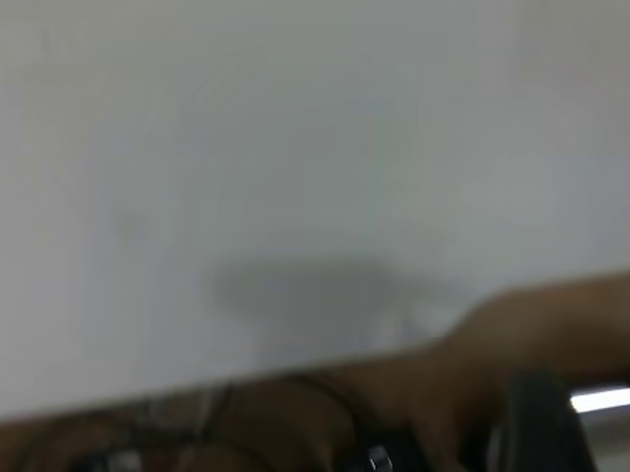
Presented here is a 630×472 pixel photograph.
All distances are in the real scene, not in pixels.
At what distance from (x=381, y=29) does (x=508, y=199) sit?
0.402ft

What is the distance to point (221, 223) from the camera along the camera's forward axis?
19.89 inches

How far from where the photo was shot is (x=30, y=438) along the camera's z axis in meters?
0.995

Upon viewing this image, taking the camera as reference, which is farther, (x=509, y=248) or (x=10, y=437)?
(x=10, y=437)

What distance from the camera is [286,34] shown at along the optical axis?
50.6cm

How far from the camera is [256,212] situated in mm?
504

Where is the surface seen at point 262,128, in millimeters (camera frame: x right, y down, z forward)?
(-30, -62, 505)

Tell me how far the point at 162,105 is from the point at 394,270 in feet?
0.540

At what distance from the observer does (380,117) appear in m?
0.500

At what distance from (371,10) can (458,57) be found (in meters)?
0.057

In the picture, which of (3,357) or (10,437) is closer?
(3,357)

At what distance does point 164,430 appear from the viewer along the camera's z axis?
39.92 inches

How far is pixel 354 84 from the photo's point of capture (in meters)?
0.502

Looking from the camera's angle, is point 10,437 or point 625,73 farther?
point 10,437

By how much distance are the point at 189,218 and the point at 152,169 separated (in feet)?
0.116

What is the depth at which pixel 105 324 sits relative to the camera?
50.9 cm

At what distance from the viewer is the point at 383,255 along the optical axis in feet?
1.629

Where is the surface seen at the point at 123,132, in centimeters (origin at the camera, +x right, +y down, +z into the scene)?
(-11.0, -6.0, 51.2)

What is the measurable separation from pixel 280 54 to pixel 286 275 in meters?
0.128

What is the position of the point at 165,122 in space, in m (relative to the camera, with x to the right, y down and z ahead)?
(-0.086, -0.065, 0.511)

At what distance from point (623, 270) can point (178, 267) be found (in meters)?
0.253
